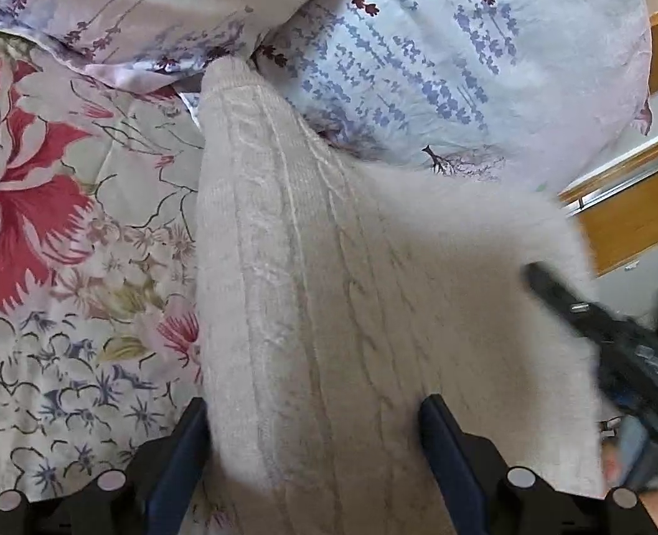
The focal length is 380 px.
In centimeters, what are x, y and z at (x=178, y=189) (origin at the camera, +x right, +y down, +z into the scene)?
(-6.3, -3.5, 15.2)

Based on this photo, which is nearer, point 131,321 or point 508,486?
point 508,486

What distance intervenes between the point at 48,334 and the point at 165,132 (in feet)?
0.369

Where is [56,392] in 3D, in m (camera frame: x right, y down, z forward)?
(-0.073, 0.031, 0.080)

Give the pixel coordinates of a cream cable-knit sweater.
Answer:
(321, 308)

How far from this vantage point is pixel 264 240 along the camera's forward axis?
11.2cm

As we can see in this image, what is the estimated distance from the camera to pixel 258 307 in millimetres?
103

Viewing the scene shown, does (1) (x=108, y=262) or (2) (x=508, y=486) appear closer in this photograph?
(2) (x=508, y=486)

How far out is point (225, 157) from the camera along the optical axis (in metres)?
0.126

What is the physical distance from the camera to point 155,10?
12.5cm

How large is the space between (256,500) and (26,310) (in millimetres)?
83

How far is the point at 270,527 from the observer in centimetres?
8.2

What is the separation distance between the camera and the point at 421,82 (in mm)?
246

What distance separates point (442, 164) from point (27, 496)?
0.350m

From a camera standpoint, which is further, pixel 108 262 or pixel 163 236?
pixel 163 236

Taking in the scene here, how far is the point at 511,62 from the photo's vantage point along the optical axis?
0.241 m

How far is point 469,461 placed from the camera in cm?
8.0

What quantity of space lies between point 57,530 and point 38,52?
183 millimetres
